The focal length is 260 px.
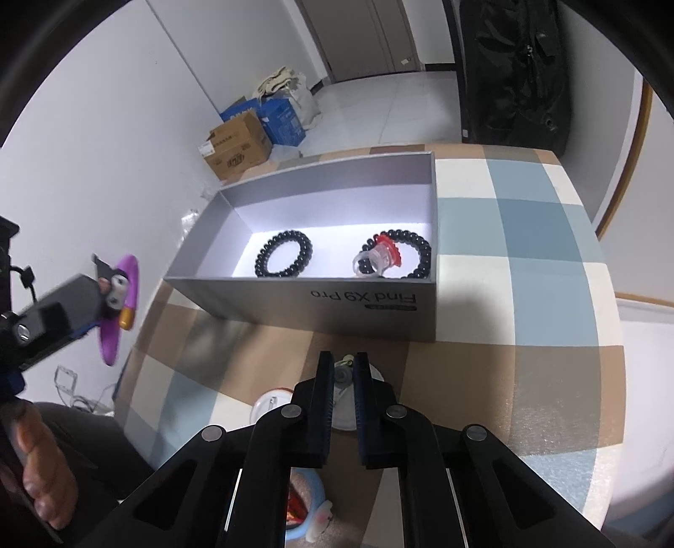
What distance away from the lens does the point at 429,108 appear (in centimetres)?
114.1

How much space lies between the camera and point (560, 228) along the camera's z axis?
0.146 metres

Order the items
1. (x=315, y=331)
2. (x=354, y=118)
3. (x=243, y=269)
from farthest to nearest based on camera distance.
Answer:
(x=354, y=118), (x=243, y=269), (x=315, y=331)

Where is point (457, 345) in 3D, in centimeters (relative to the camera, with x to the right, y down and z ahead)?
(6.5, 3.0, 13.7)

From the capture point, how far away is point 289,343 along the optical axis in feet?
0.568

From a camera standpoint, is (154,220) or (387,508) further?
(154,220)

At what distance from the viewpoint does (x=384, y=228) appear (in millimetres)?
197

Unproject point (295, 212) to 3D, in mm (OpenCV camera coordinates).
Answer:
(-42, -68, 212)

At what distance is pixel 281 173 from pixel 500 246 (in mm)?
169

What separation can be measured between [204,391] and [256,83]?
1.788 meters

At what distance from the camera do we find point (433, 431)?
0.062 meters

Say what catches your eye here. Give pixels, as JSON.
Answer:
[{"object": "plain white case", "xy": [349, 405]}]

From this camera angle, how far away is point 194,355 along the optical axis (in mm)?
194

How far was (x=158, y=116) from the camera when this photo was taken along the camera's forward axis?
69.4 centimetres

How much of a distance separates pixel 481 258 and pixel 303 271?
133mm

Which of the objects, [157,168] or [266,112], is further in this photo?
[266,112]

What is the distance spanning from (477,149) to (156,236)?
1114 millimetres

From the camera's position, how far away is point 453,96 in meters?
1.186
